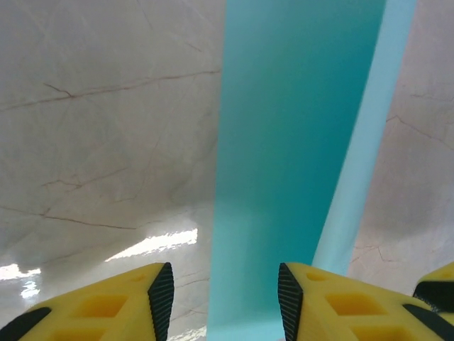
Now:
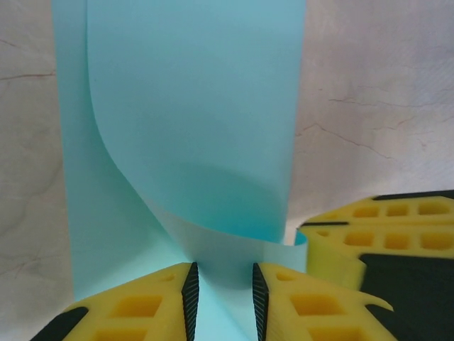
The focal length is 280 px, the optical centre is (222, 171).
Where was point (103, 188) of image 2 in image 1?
[238, 158]
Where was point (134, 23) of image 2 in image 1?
[273, 30]
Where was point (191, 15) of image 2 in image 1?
[312, 22]
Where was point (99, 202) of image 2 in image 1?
[235, 169]
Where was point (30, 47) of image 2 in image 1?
[207, 50]
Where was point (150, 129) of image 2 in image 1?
[274, 114]
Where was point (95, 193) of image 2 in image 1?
[233, 162]
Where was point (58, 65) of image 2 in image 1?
[222, 63]
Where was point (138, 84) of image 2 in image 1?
[270, 78]
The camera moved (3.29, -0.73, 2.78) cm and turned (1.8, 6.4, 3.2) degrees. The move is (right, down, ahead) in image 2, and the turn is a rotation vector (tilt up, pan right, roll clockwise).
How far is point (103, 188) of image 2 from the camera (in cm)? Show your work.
Same point in image 1: (238, 158)
Lens distortion: small
Without the rotation = (238, 158) rotated by (-1.8, -6.4, -3.2) degrees = (206, 167)
Disparity in x = 206 - 103 = 103 px
Pixels from centre = 206 - 222 = -16 px
Depth = (focal length * move right - pixels from centre * move ahead) / disparity = (280 * 3.29 - (-16) * 2.78) / 103 = (921.2 - (-44.48)) / 103 = 965.68 / 103 = 9.4 cm
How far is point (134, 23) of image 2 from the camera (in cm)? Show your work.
Same point in image 1: (273, 30)
Lens distortion: small
Without the rotation = (273, 30) rotated by (-1.8, -6.4, -3.2) degrees = (233, 41)
Disparity in x = 233 - 134 = 99 px
Pixels from centre = 233 - 222 = 11 px
Depth = (focal length * move right - pixels from centre * move ahead) / disparity = (280 * 3.29 - 11 * 2.78) / 99 = (921.2 - 30.58) / 99 = 890.62 / 99 = 9.0 cm
